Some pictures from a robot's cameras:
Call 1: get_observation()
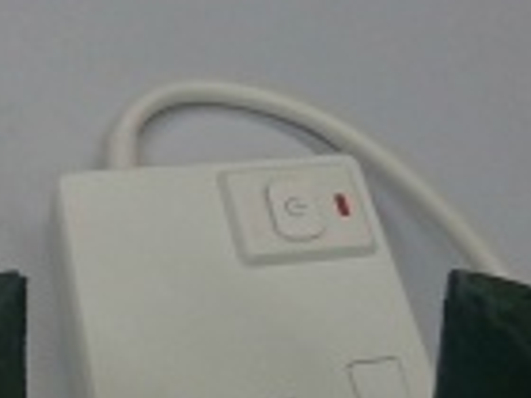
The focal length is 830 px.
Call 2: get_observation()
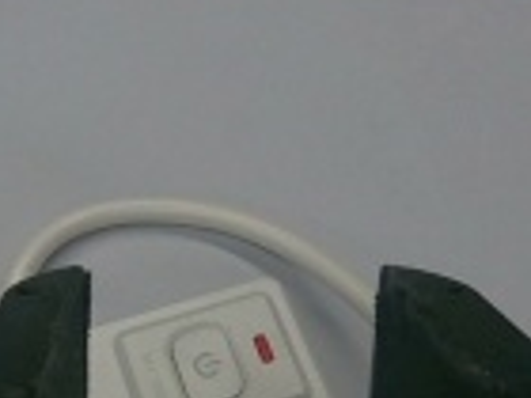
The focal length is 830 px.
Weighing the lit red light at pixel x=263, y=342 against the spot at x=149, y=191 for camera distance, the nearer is the lit red light at pixel x=263, y=342.
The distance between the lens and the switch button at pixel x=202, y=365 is 17.9 centimetres.
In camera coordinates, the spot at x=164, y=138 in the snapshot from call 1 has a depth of 25.3 centimetres.
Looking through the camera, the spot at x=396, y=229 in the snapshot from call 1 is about 25.8 centimetres away.
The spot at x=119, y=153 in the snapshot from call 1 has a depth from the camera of 23.6 centimetres.
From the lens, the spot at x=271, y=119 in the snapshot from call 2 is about 25.4 centimetres away.
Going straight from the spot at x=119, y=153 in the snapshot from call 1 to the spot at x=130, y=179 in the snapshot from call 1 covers 2.5 centimetres.
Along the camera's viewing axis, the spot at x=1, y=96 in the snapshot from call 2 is 24.6 centimetres out.
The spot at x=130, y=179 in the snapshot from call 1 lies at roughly 21.3 centimetres from the camera.
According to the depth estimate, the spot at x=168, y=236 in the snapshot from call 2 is 22.6 centimetres from the camera.
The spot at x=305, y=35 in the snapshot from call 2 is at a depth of 27.4 centimetres.
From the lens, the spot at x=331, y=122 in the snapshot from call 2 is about 25.6 centimetres away.
